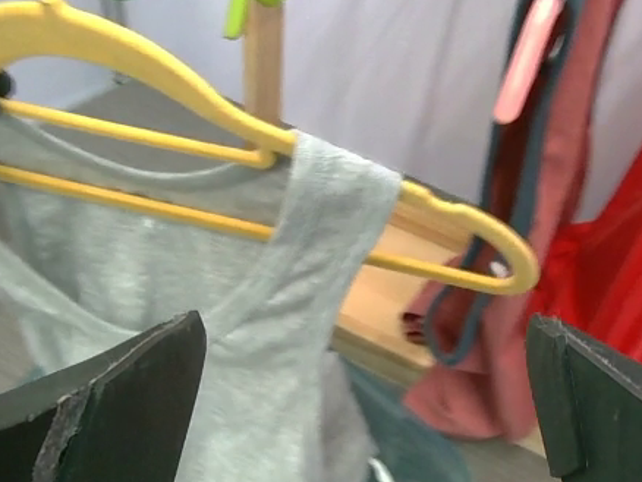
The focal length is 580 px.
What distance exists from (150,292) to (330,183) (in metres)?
0.167

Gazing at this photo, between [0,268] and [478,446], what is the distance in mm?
436

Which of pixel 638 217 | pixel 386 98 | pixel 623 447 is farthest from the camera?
pixel 386 98

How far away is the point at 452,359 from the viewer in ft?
1.348

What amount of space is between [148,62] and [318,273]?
0.390 ft

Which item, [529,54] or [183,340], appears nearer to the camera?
[183,340]

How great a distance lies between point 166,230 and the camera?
0.337 m

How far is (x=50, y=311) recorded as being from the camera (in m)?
0.347

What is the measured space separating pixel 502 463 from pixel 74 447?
52.6cm

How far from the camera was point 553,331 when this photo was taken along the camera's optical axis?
0.441ft

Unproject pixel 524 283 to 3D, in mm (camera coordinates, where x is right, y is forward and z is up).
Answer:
(102, 279, -21)

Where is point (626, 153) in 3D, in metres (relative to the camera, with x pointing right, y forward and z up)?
(0.367, 0.660, 0.106)

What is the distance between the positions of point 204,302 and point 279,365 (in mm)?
58

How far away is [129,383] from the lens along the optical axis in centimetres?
11.1

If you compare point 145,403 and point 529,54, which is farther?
point 529,54

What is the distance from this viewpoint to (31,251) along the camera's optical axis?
36.3 cm

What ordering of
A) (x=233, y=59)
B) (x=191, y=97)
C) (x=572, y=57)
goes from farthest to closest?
(x=233, y=59) > (x=572, y=57) > (x=191, y=97)

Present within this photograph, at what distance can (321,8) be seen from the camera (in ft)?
2.572

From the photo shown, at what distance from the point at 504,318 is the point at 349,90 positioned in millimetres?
525

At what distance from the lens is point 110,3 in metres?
0.962

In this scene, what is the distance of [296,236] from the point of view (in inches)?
10.45

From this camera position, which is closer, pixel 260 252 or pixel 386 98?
pixel 260 252

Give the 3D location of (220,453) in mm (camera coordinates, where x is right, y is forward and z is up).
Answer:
(-65, 377, -139)
